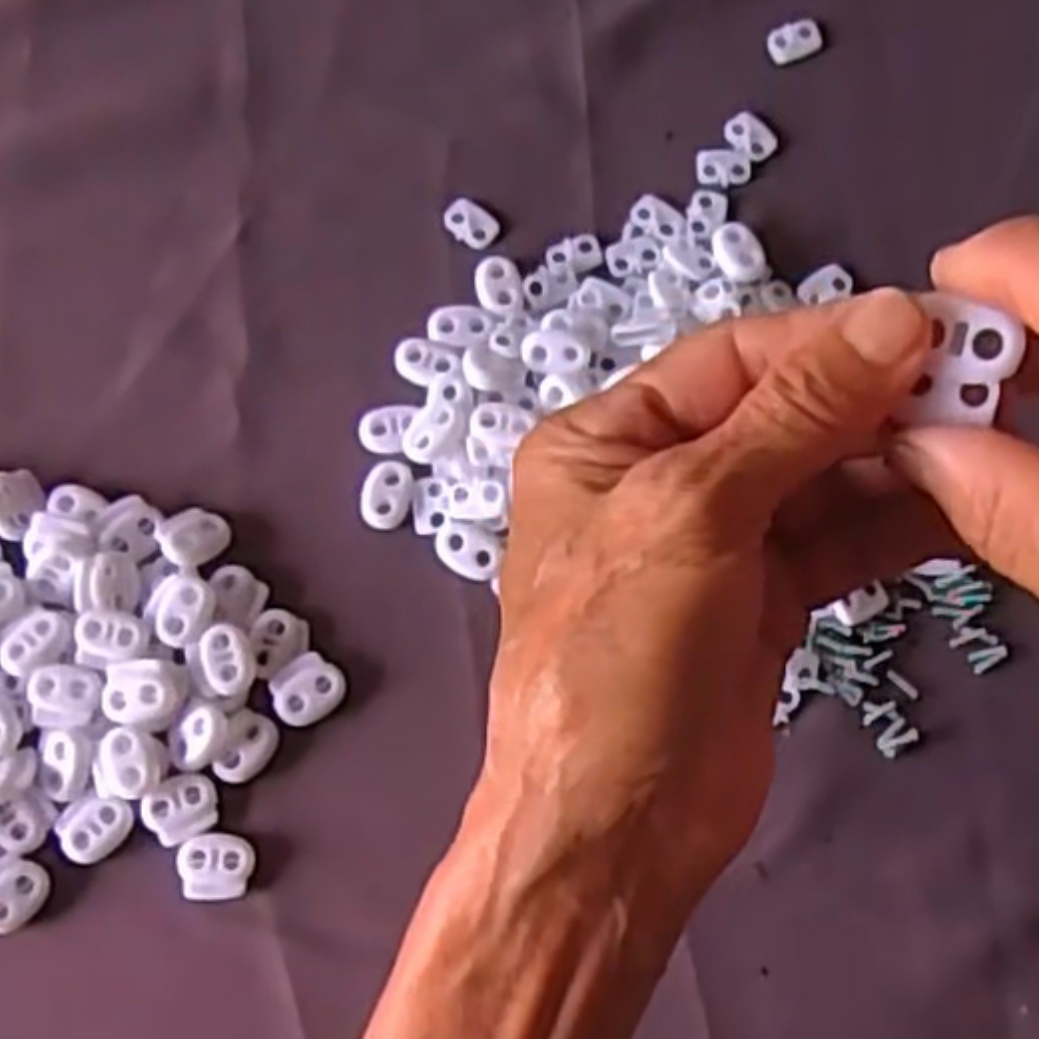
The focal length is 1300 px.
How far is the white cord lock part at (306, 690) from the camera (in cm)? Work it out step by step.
Edges: (276, 716), (339, 668)
Physical span ~ 2.4 cm
Span in the image = sqrt((339 - 276)**2 + (716 - 668)**2) = 79 px
Distance from the camera = focal length * physical span / span in the image = 1300 * 2.4 / 79 = 39.5 cm
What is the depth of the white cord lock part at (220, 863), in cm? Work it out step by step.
Edges: (174, 864), (256, 864)
Physical span ~ 2.5 cm
Span in the image = 256 - 174 = 82 px
Distance from the camera = focal length * physical span / span in the image = 1300 * 2.5 / 82 = 39.6 cm
